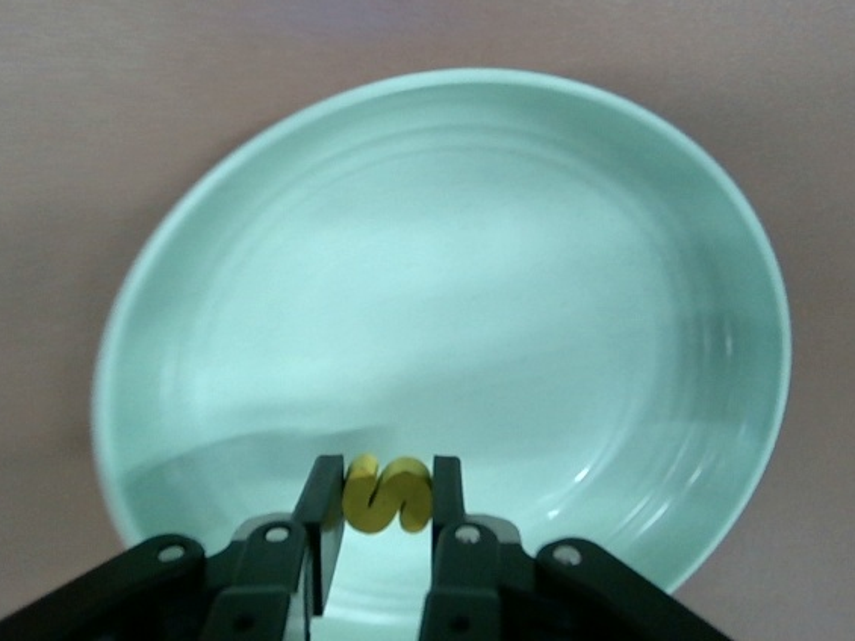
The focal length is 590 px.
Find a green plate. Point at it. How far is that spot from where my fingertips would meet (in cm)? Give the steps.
Where the fingertips would meet: pixel (390, 493), depth ~ 16.4 cm
Green plate: pixel (488, 266), depth ~ 17.6 cm
Forward = object depth - fingertip depth = 17.6 - 16.4 = 1.2 cm
Right of the fingertips ~ 2.8 cm
Down from the fingertips ~ -6.4 cm
Total distance = sqrt(forward**2 + right**2 + down**2) = sqrt(1.2**2 + 2.8**2 + (-6.4)**2) = 7.1 cm
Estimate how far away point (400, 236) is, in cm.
16.9
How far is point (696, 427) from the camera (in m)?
0.20
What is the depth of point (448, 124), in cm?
15.4
